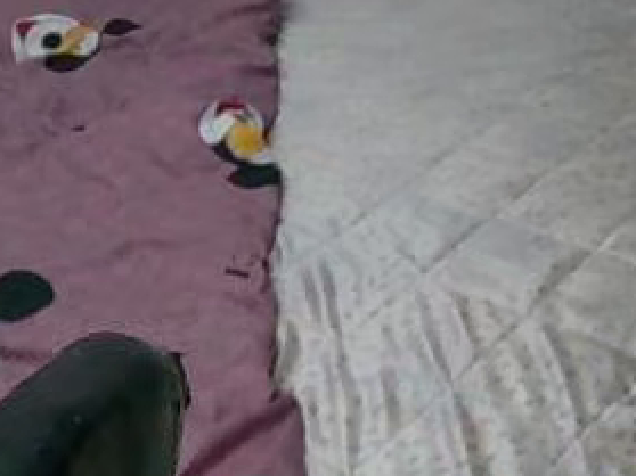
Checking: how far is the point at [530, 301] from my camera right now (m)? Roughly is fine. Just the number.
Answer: 0.67
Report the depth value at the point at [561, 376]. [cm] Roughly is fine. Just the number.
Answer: 60
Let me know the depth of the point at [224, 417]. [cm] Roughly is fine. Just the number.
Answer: 57
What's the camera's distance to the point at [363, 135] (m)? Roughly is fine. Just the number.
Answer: 0.90
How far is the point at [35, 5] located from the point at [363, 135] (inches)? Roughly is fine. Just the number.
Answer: 17
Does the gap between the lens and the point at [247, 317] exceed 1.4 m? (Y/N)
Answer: N
